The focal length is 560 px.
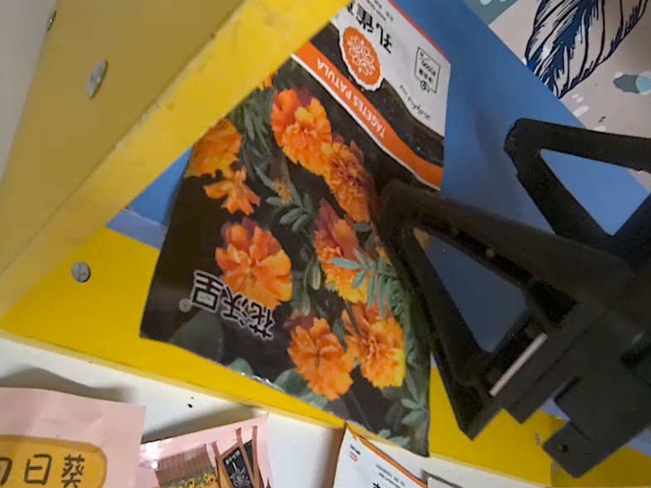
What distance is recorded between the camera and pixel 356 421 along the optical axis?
164mm

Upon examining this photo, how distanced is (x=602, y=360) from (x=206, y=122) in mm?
124

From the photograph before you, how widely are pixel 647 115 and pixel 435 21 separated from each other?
449mm

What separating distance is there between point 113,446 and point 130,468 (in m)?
0.013

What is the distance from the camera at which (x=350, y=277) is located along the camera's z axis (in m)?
0.183

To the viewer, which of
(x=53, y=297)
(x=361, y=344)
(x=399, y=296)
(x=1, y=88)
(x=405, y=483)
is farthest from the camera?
(x=405, y=483)

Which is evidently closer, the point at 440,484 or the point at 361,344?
the point at 361,344

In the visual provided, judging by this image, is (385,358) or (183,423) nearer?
(385,358)

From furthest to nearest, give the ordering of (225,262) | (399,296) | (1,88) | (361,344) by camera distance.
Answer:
1. (1,88)
2. (399,296)
3. (361,344)
4. (225,262)

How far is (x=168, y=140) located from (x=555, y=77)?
568 mm

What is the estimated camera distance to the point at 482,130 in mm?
295

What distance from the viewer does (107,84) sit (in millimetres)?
142

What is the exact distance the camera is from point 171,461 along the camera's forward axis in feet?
0.887

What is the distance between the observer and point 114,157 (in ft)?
0.393

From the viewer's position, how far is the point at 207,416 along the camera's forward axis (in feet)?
0.973

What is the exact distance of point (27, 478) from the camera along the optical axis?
21.5cm

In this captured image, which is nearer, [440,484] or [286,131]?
[286,131]

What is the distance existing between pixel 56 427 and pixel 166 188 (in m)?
0.142

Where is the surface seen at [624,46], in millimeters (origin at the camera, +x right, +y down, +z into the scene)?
(276, -171, 573)

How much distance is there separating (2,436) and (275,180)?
0.518ft

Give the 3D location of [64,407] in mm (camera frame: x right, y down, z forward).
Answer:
(-117, 68, 234)

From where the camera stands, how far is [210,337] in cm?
13.6

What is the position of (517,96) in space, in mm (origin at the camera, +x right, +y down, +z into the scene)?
(107, -78, 342)
